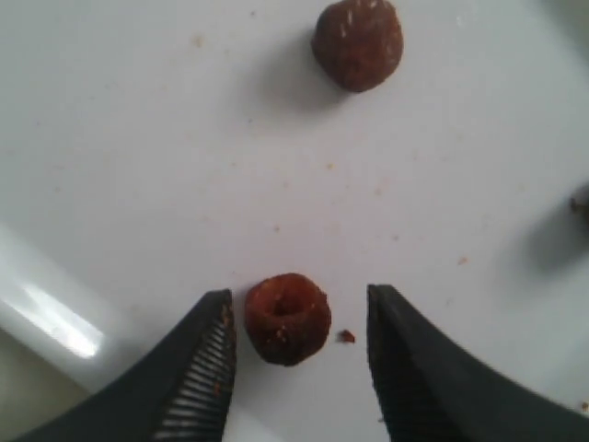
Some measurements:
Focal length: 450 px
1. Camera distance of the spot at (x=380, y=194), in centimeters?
14.0 cm.
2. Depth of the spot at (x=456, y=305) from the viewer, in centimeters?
15.2 cm.
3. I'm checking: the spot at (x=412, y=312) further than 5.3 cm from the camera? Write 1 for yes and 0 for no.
1
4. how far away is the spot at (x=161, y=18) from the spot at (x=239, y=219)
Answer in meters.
0.059 m.
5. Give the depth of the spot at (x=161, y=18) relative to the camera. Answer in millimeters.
122 mm.
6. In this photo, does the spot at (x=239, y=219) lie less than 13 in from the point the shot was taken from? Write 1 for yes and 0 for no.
1
